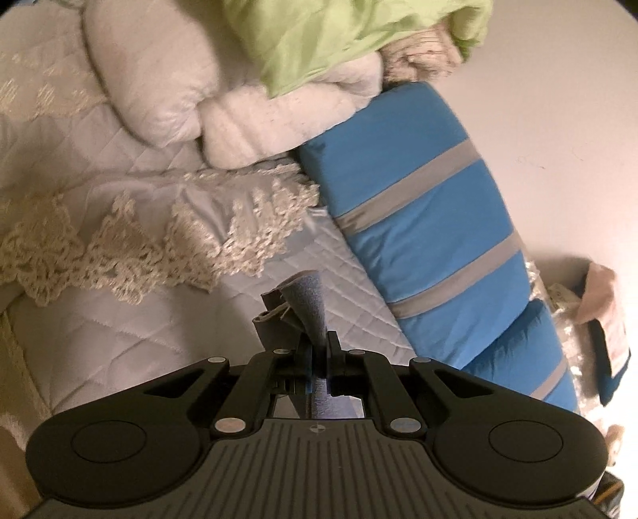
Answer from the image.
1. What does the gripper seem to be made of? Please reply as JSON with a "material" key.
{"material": "black plastic with metal screws"}
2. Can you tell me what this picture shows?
A black gripper holds a piece of grey-blue cloth over a quilted, lace-trimmed bed cover, with blue cushions and some rumpled bedding nearby.
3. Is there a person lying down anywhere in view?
No, nobody is visible.
4. Measure the point near column 307, row 303 to point column 156, row 246, straight line. Reply in plain English.
Estimated: 18.0 centimetres.
